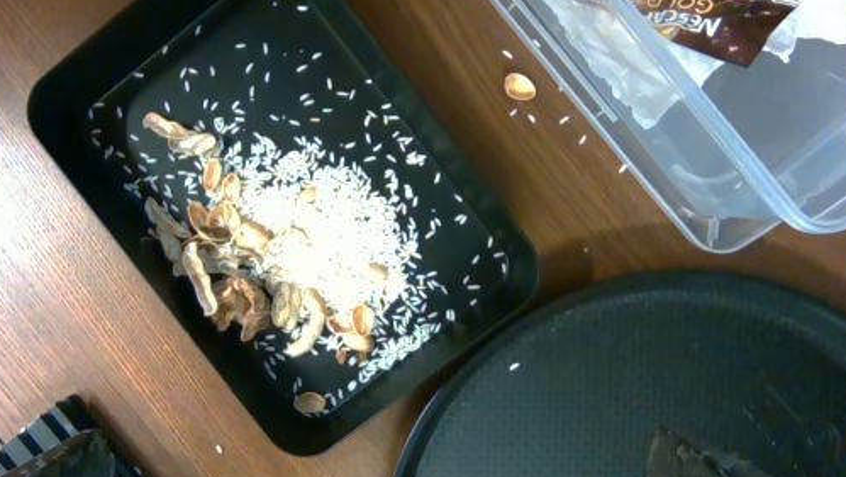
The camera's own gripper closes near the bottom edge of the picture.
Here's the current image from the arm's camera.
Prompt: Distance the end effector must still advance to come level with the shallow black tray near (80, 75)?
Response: About 27.3 centimeters.

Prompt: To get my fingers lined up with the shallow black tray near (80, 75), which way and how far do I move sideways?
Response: 18.3 centimeters to the left, roughly.

